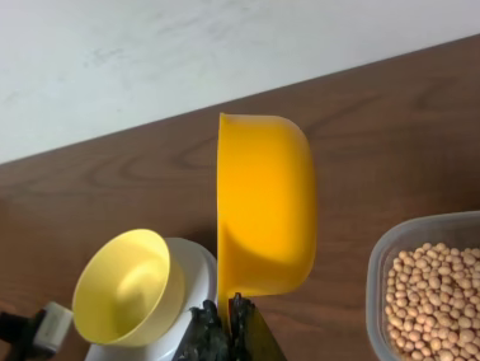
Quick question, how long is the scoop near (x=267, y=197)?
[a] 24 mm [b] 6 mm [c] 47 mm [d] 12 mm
c

